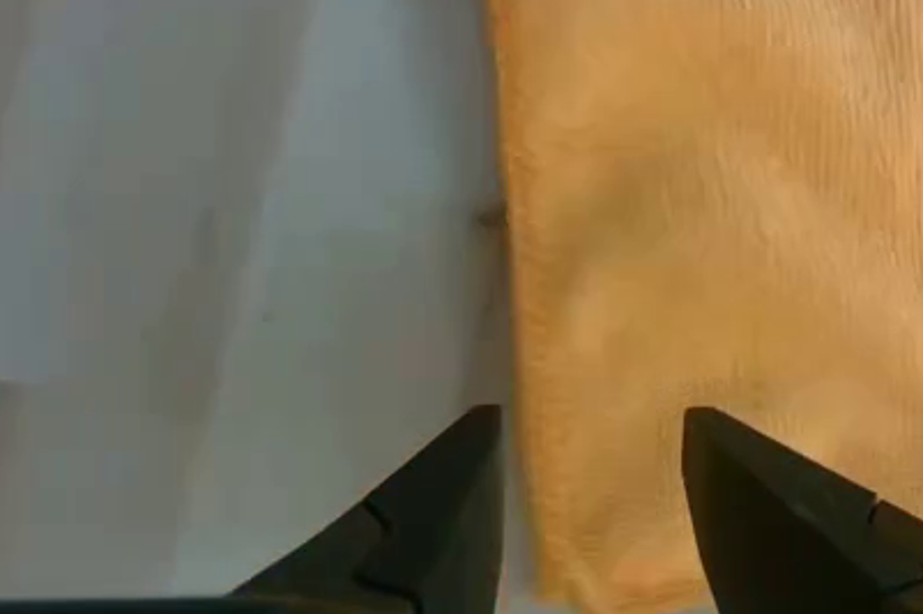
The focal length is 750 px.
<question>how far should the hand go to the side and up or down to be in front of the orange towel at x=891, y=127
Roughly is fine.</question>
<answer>0.06 metres right, 0.04 metres up</answer>
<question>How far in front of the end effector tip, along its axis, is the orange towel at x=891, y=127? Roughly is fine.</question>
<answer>0.06 metres</answer>
